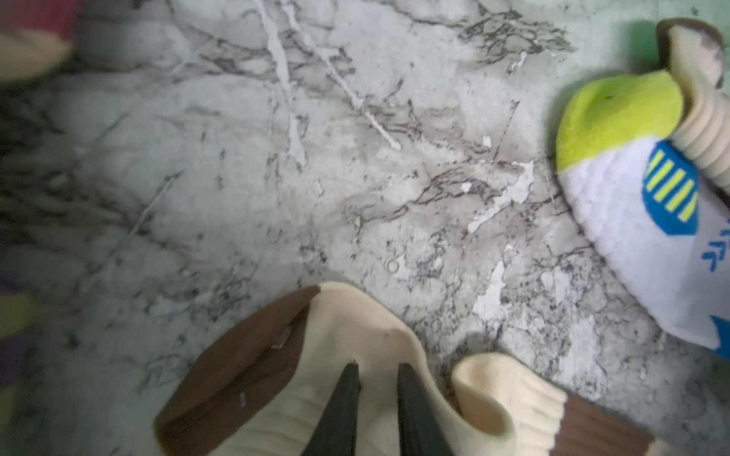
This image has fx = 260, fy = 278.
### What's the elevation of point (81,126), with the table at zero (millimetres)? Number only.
0

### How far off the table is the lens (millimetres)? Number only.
94

